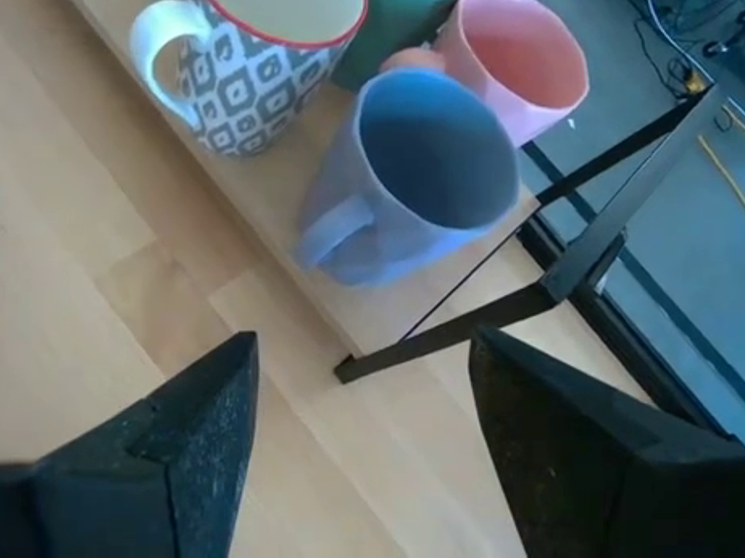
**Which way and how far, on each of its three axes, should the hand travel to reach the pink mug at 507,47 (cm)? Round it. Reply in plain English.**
Move the gripper 10 cm to the right, 7 cm up and 25 cm forward.

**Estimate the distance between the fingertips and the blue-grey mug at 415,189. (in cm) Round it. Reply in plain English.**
approx 20 cm

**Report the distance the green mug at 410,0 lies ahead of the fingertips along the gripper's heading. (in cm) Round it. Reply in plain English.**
23 cm forward.

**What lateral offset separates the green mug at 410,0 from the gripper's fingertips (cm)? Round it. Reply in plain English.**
It's 4 cm to the right.

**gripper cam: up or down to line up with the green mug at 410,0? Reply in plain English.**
Go up.

